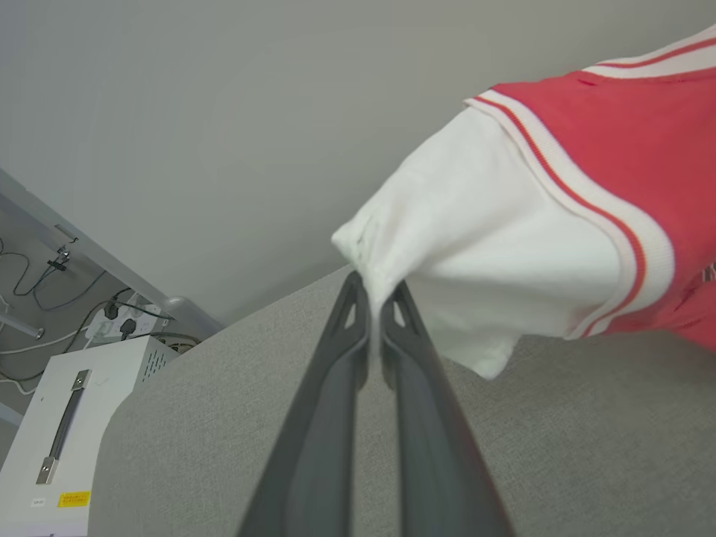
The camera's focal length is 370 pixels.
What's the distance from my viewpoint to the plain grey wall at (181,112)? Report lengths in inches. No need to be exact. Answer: 17
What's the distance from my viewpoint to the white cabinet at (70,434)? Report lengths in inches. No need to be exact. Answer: 25
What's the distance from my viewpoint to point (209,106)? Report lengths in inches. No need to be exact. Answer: 17
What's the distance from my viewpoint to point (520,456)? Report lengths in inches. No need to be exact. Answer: 10
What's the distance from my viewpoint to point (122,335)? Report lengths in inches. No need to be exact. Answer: 37
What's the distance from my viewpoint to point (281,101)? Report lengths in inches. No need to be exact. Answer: 18
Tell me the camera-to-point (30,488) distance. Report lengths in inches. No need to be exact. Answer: 23
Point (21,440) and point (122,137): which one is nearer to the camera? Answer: point (122,137)
